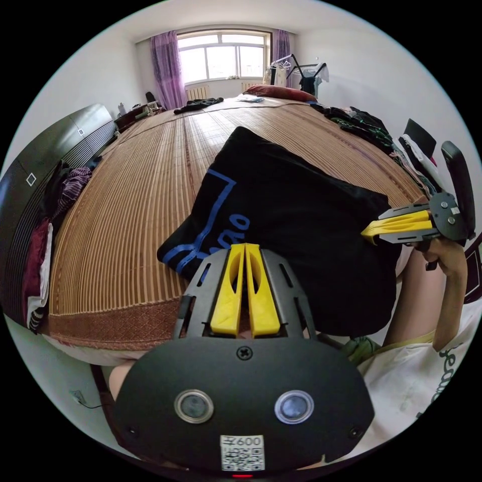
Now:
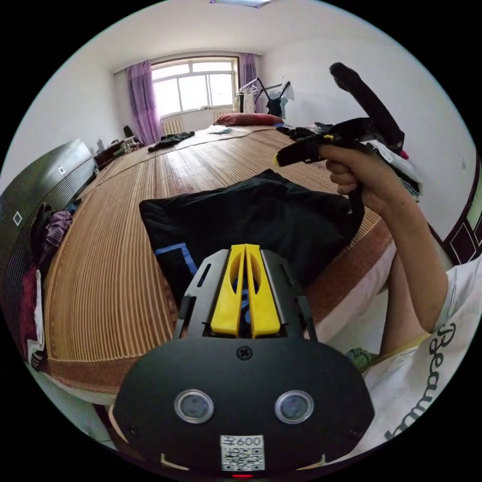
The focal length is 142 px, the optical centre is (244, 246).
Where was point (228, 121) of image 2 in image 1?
[259, 91]
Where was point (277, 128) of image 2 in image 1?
[311, 105]
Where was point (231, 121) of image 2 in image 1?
[262, 91]
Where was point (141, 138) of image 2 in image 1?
[164, 104]
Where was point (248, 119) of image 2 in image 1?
[280, 92]
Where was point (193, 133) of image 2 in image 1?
[221, 99]
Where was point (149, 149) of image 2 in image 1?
[175, 111]
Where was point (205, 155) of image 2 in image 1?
[237, 118]
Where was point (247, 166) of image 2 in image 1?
[282, 133]
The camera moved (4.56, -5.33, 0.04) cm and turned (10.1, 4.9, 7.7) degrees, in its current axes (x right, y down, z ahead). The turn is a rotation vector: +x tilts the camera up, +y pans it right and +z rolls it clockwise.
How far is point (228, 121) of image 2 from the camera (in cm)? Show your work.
Same point in image 1: (259, 91)
Lens distortion: too large to triangulate
Depth ~ 134.6 cm
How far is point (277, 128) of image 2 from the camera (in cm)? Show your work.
Same point in image 1: (311, 105)
Lens distortion: too large to triangulate
Depth ~ 106.1 cm
